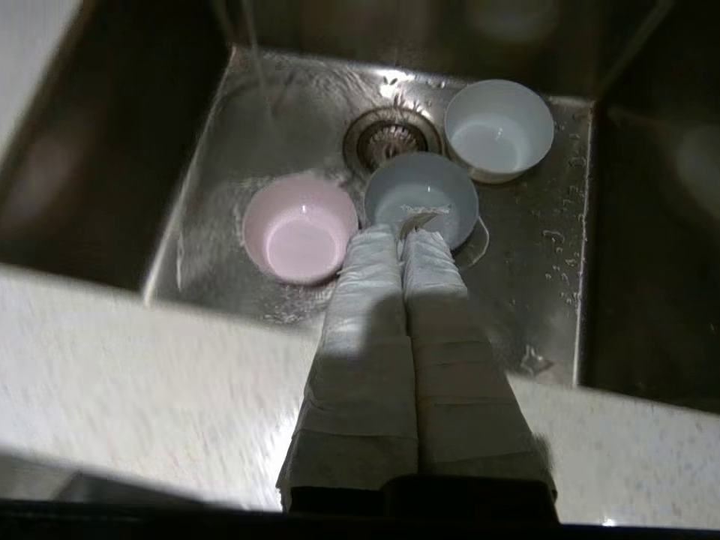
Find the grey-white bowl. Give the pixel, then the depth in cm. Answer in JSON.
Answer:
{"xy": [499, 129], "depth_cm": 56.9}

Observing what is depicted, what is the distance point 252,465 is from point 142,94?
39.1 centimetres

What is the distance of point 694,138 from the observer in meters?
0.38

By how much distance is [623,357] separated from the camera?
1.366 feet

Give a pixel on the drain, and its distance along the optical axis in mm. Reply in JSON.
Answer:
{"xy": [389, 140], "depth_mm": 583}

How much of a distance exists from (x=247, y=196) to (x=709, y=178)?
1.438 feet

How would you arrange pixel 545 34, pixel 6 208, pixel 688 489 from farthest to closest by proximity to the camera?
pixel 545 34
pixel 6 208
pixel 688 489

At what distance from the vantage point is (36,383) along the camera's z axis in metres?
0.28

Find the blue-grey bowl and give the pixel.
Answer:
(422,197)

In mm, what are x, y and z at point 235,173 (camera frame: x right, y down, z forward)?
(-148, -115, 569)

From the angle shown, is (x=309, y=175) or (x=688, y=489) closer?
(x=688, y=489)

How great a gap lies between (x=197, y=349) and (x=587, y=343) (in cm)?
37.6

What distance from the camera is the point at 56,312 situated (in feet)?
0.97

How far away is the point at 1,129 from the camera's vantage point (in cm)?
34.4

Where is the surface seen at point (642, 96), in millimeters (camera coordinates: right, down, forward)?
(280, -173, 480)

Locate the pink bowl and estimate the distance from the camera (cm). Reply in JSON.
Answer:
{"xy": [299, 235], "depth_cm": 54.1}

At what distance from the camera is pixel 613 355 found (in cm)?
43.3

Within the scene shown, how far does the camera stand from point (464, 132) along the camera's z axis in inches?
22.32

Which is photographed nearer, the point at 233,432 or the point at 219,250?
the point at 233,432

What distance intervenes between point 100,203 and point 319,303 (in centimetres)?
23.2

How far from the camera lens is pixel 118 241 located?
47.6 cm
